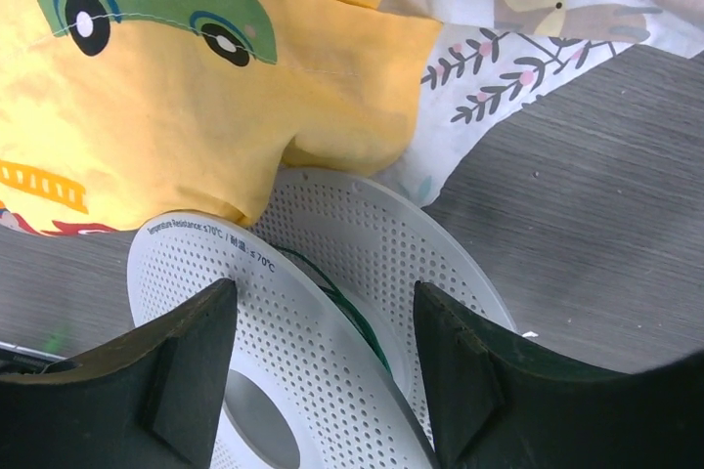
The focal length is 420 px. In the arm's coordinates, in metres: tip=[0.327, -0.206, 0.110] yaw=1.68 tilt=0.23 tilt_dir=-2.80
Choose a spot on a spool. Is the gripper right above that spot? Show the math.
Spool: at (315, 414)
Spot straight below the gripper: (324, 287)
Error right in the picture ≈ -0.001 m
Error up in the picture ≈ -0.028 m
Picture right, in the arm's axes = (cos(yaw), sin(yaw)) = (cos(1.68), sin(1.68)) = (-0.109, 0.994)
Picture up, in the arm's axes = (-sin(yaw), cos(yaw)) = (-0.994, -0.109)
Move = error right × picture right + error up × picture up = -0.001 × (-0.109, 0.994) + (-0.028) × (-0.994, -0.109) = (0.028, 0.002) m
Goal = tip + move = (0.327, -0.206) + (0.028, 0.002) = (0.355, -0.204) m
Distance to move = √(0.028² + 0.002²) = 0.028 m
Lined up (within 0.02 m)? 0.028 ≥ 0.02, so no
